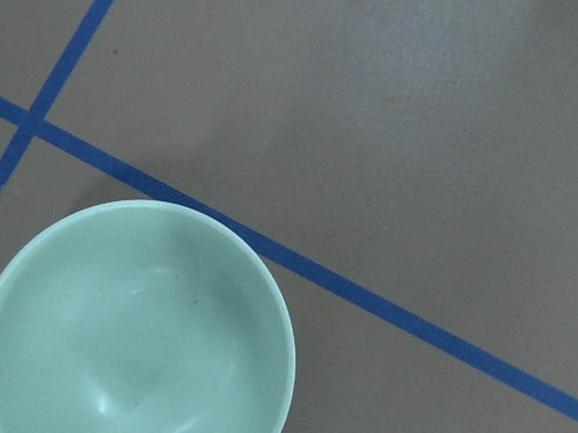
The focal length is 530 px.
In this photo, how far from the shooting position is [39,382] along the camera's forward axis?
247mm

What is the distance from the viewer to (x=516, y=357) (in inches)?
11.25

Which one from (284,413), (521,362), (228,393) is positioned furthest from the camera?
(521,362)

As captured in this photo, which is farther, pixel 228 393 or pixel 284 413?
pixel 228 393

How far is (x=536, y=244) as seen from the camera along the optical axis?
0.289 meters

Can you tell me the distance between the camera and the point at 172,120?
285 millimetres

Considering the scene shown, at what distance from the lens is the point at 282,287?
0.284 meters

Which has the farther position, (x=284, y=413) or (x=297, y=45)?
(x=297, y=45)

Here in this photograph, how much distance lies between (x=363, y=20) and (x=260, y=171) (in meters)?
0.101

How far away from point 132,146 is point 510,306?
21.7cm

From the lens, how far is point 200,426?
0.864 feet

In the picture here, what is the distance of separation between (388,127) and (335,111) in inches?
1.18

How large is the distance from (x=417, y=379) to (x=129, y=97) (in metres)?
0.214

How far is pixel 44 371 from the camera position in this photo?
0.250 metres

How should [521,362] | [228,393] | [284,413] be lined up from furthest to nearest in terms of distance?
[521,362] → [228,393] → [284,413]

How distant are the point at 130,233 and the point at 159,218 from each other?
0.065ft

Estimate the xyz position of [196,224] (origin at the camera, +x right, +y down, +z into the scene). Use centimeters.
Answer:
(-4.1, 0.3, 23.3)

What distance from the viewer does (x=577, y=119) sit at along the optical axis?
0.293 m

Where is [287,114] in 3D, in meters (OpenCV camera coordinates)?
(-0.001, -0.056, 0.288)

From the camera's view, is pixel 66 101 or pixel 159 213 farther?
pixel 66 101

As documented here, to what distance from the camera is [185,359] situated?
0.273m

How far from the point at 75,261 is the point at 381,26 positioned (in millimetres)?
201

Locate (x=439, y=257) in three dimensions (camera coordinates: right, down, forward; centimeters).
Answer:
(7.9, 2.1, 28.7)
